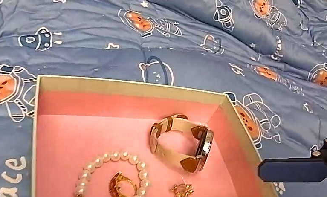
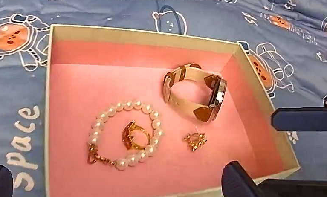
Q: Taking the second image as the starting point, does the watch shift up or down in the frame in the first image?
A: down
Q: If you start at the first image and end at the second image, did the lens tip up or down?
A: down
